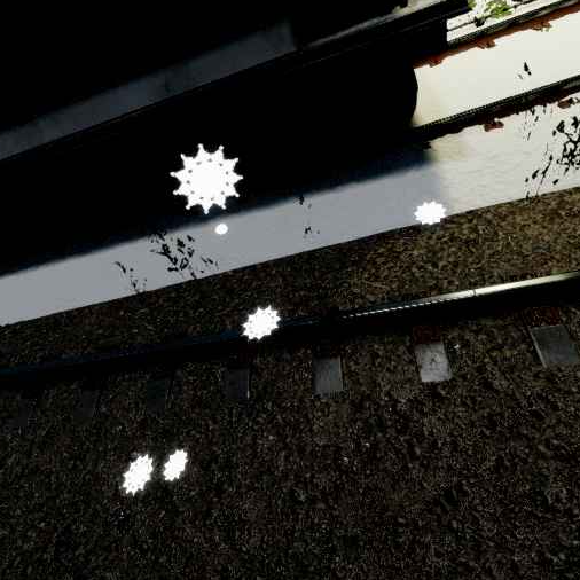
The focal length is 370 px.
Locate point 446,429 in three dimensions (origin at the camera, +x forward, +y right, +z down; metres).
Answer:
(2.21, 0.93, 0.82)

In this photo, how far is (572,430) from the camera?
6.57 feet

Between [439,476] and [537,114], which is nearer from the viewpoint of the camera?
[439,476]

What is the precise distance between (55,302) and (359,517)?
4.30 metres

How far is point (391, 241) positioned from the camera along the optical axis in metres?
3.42

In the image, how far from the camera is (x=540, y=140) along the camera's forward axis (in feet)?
11.3

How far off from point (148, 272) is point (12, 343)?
5.75 ft

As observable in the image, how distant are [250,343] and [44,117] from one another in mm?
3170

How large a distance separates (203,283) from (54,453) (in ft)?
6.28

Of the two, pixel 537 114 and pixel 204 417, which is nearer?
pixel 204 417

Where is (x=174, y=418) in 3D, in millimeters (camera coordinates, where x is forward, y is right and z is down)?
(2896, -889, 984)

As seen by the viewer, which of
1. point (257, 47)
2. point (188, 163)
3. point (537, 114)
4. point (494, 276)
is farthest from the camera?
point (537, 114)

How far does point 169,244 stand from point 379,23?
10.3 ft

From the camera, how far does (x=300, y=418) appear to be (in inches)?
101

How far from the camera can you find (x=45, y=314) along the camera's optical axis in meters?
4.55

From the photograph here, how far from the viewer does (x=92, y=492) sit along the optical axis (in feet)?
9.00

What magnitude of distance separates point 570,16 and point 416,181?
3754 millimetres

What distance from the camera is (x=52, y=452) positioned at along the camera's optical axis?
3.10 metres

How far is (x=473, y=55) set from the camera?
194 inches

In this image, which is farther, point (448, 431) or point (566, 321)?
point (566, 321)

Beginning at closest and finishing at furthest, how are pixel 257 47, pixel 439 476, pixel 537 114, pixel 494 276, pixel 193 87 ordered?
pixel 439 476, pixel 494 276, pixel 257 47, pixel 193 87, pixel 537 114

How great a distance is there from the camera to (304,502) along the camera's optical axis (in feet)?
7.32

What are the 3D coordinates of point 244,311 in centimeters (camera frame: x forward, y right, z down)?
(335, -41, 18)
